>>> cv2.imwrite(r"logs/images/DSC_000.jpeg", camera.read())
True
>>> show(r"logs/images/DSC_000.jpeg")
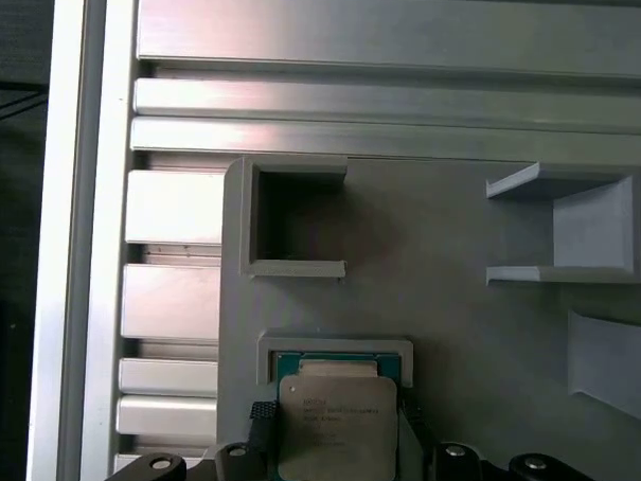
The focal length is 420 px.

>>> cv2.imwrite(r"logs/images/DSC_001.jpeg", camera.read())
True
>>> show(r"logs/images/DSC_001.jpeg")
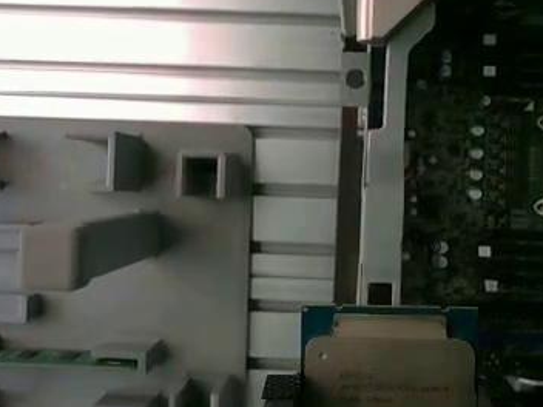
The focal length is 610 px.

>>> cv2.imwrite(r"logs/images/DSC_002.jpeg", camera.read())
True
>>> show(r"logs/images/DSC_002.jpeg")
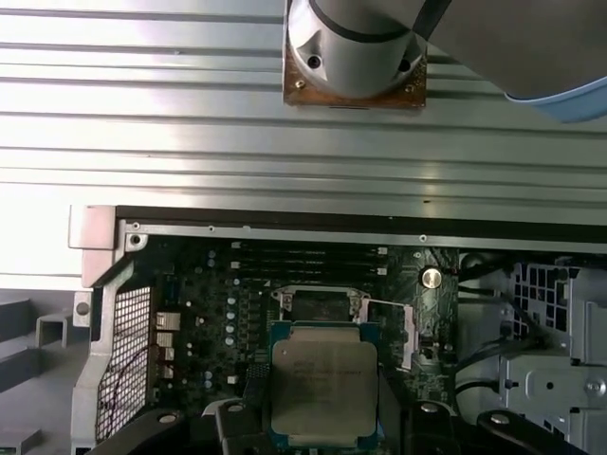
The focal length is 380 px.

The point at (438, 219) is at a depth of 242 mm.
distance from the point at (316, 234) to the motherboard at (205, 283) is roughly 192 mm
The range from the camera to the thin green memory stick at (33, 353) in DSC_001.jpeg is 435 mm.
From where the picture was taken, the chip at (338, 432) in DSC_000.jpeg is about 147 mm away.
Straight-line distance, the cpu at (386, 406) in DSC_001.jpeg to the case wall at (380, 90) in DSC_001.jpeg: 152 mm.
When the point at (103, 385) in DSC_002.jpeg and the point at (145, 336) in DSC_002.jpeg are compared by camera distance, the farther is the point at (145, 336) in DSC_002.jpeg.
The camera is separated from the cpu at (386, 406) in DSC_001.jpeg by 151 mm.
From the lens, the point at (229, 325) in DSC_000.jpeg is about 167 mm away.
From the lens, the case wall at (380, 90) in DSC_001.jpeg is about 264 mm away.
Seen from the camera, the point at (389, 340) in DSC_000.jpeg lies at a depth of 168 mm.
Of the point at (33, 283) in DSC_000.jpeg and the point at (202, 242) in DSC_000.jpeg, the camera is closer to the point at (202, 242) in DSC_000.jpeg.
